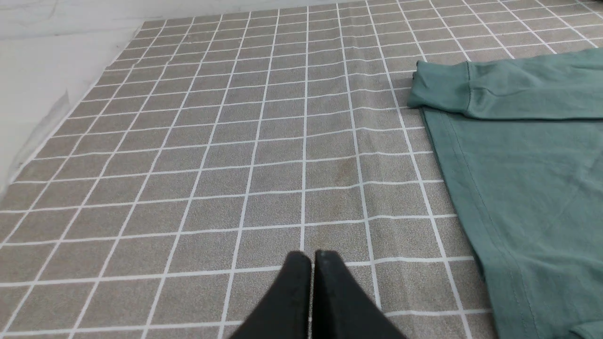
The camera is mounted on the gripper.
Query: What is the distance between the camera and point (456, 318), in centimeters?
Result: 25.0 cm from the camera.
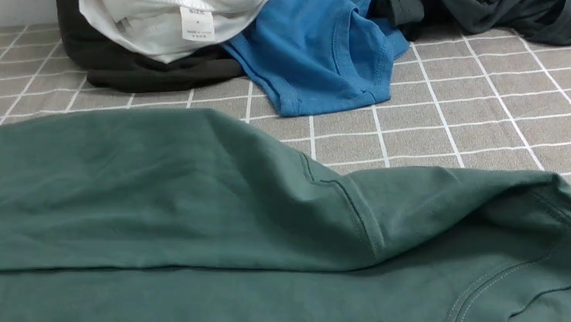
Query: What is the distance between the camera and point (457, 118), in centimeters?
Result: 50.7 cm from the camera.
